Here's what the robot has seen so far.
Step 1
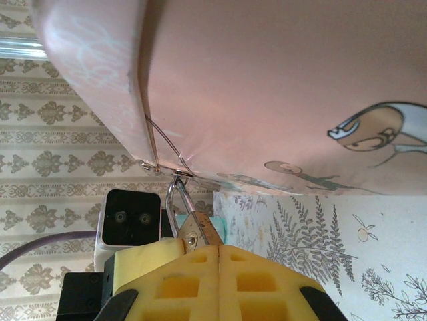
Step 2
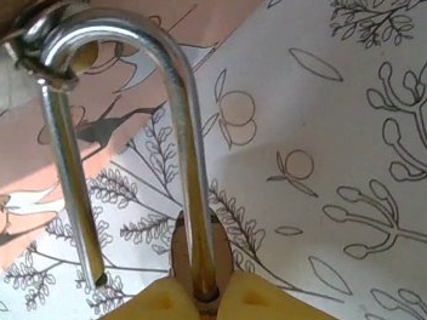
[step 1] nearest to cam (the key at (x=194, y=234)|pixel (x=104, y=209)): the key at (x=194, y=234)
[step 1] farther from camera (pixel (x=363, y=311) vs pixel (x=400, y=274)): pixel (x=363, y=311)
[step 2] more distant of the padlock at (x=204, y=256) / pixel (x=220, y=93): pixel (x=220, y=93)
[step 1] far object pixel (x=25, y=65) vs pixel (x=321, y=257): pixel (x=25, y=65)
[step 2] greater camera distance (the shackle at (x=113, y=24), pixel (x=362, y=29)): pixel (x=362, y=29)
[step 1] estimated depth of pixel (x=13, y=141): 676 millimetres
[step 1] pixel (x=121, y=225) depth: 186 millimetres
